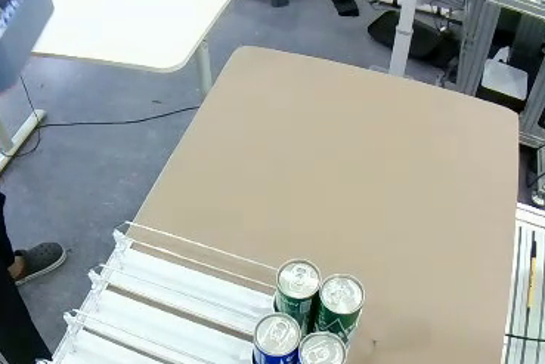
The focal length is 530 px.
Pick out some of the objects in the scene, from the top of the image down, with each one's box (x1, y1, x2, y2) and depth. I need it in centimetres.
1. green soda can: [273, 259, 322, 334], 60.3 cm
2. green soda can: [315, 274, 365, 345], 58.8 cm

